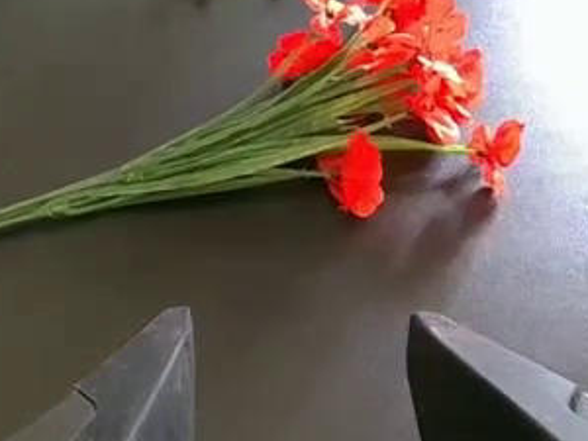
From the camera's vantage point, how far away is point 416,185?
277mm

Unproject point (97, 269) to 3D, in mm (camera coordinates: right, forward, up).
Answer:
(-75, 240, -19)

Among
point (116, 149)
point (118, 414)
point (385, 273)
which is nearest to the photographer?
point (118, 414)

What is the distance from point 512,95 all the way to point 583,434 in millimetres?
281

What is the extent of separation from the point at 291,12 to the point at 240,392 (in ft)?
0.785

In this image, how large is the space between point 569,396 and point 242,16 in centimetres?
32.6

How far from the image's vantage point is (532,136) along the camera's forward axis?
302 millimetres

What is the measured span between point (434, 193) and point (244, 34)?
14.9 centimetres

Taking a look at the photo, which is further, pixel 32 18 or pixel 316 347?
pixel 32 18

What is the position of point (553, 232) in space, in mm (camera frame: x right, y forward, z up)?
(104, 261, -5)

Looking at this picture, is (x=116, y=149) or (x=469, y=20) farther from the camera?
(x=469, y=20)

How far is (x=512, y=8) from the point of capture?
379 mm

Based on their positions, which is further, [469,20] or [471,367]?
[469,20]

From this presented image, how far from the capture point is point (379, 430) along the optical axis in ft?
0.663

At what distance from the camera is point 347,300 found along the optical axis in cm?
23.5

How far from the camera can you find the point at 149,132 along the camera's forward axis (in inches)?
11.57

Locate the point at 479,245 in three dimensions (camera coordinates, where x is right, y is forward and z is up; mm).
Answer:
(73, 255, -10)

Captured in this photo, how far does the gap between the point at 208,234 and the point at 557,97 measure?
0.191 metres

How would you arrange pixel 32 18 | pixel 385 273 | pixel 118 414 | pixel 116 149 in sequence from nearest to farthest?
pixel 118 414 < pixel 385 273 < pixel 116 149 < pixel 32 18

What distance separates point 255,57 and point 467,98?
114 millimetres

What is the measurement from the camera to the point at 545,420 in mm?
69

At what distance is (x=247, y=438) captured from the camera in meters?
0.198

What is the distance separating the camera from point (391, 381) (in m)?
0.214
